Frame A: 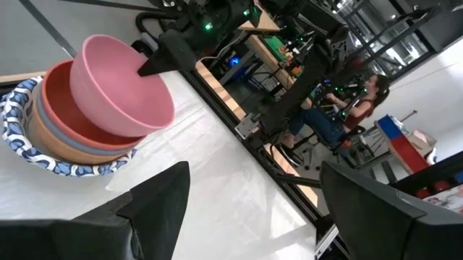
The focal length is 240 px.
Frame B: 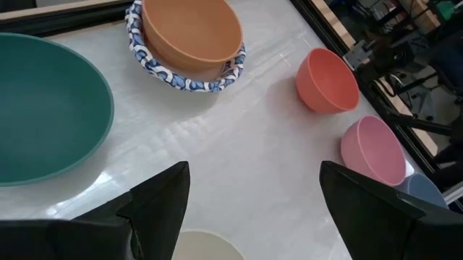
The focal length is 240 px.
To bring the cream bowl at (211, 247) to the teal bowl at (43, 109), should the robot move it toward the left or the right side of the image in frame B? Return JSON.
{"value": "left"}

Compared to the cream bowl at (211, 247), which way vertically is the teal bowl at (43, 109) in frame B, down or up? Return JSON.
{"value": "up"}

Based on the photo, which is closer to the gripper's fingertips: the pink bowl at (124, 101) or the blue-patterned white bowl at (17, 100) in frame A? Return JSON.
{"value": "pink bowl"}

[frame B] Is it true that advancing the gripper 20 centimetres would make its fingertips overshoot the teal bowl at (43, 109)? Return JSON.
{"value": true}

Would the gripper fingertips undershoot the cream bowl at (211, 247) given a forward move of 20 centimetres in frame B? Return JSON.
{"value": false}

